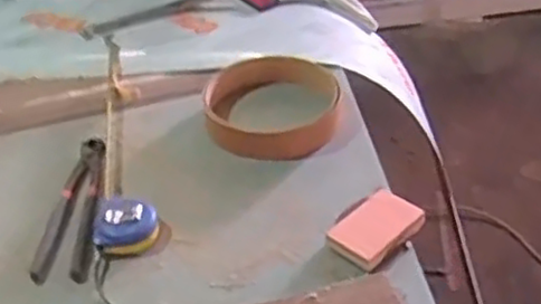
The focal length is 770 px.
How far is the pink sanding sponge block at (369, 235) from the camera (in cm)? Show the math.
Edges: (341, 256), (407, 200)
Real size ≈ 9.4 cm
Size in pixels = sqrt((407 - 341)^2 + (256 - 200)^2) = 87 px
Depth = focal length * real size / size in pixels = 770 * 9.4 / 87 = 83.2 cm
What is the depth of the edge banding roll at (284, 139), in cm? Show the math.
Edges: (203, 104), (342, 105)
Real size ≈ 18.5 cm
Size in pixels = sqrt((342 - 203)^2 + (105 - 104)^2) = 139 px
Depth = focal length * real size / size in pixels = 770 * 18.5 / 139 = 102.5 cm
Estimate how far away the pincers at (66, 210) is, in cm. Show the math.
Edges: (103, 141), (73, 277)
Real size ≈ 16.0 cm
Size in pixels = sqrt((103 - 73)^2 + (277 - 141)^2) = 139 px
Depth = focal length * real size / size in pixels = 770 * 16.0 / 139 = 88.6 cm
